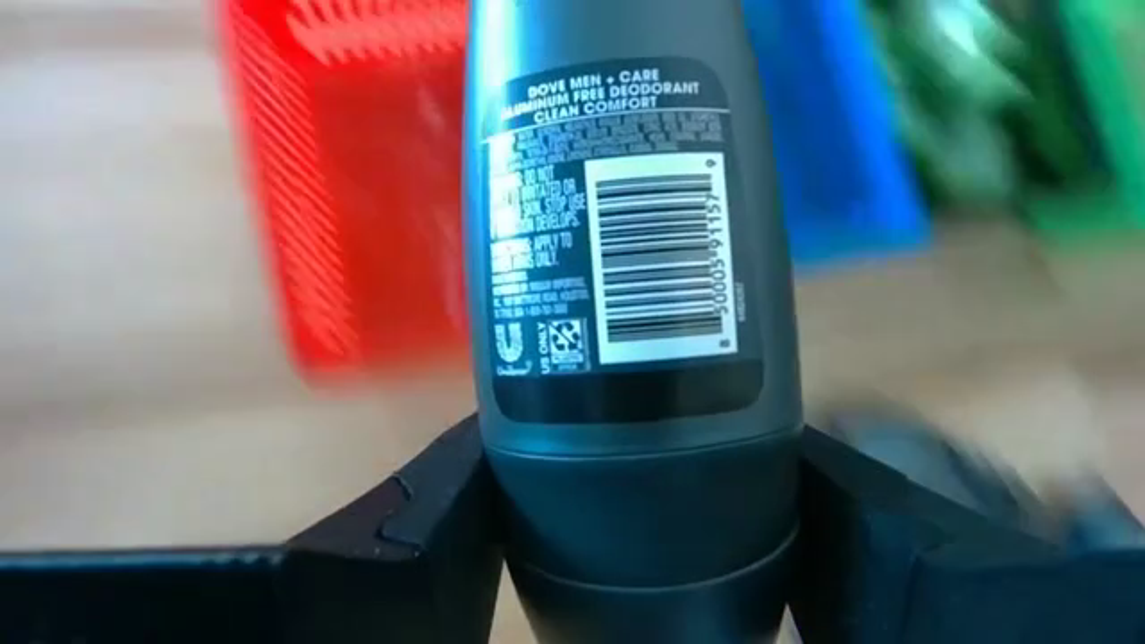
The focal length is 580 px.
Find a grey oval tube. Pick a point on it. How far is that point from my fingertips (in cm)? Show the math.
Where the fingertips would meet: at (631, 427), depth ≈ 11.0 cm
Grey oval tube: at (630, 262), depth ≈ 6.8 cm
Ahead = object depth − fingertip depth = 6.8 − 11.0 = -4.2 cm
Right of the fingertips ≈ -0.4 cm
Down from the fingertips ≈ -2.7 cm
Total distance = √(ahead² + right² + down²) = √((-4.2)² + (-0.4)² + (-2.7)²) = 5.0 cm
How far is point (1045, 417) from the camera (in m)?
0.295
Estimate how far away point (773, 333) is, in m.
0.073
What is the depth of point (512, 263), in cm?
7.2
